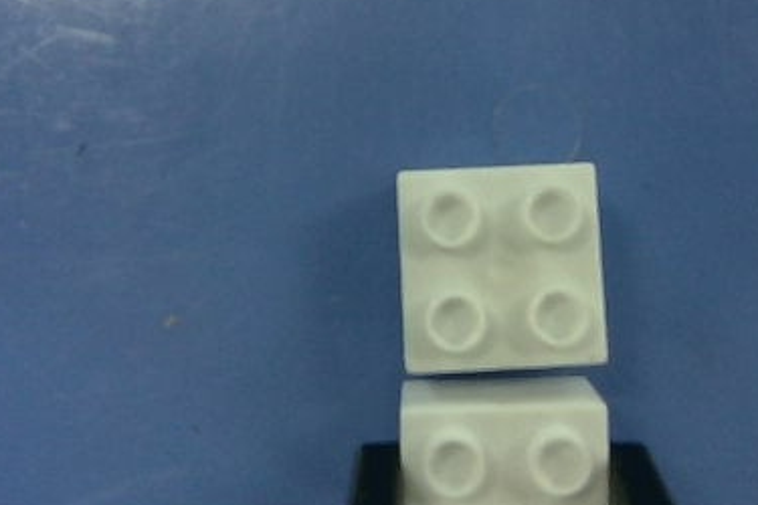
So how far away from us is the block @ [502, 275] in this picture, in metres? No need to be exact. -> 0.15 metres
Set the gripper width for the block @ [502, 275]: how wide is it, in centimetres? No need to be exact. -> 3 centimetres
